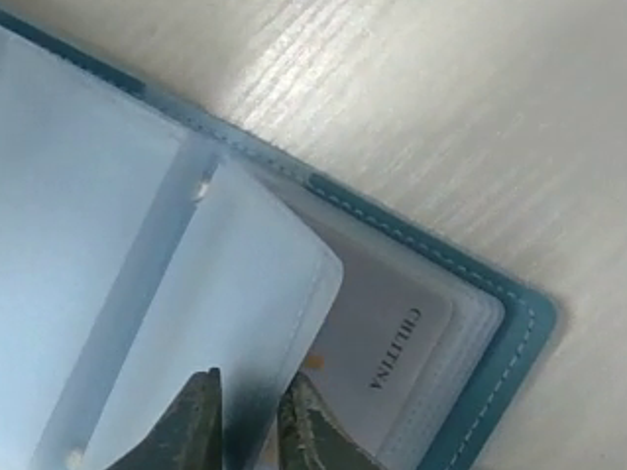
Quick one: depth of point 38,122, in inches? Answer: 7.5 inches
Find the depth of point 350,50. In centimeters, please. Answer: 18.0 centimeters
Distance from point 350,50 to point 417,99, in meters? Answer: 0.017 meters
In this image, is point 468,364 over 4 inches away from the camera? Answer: yes
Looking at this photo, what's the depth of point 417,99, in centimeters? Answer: 17.7 centimeters
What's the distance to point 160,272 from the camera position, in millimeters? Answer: 185 millimeters
